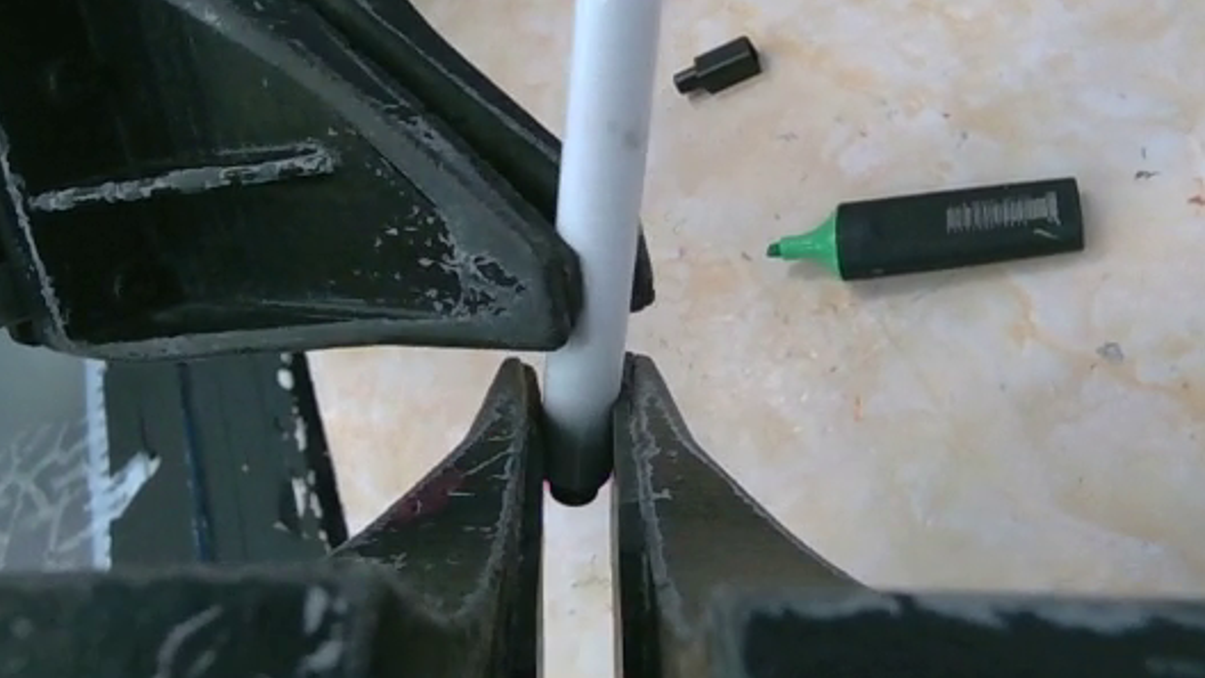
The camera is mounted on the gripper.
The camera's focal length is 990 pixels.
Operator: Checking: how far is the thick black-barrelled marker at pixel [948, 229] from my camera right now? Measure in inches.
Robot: That's 12.0 inches.
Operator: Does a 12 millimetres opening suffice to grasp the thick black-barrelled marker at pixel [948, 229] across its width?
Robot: No.
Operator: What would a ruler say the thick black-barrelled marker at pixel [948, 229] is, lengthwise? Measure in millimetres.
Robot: Roughly 97 millimetres at its longest.
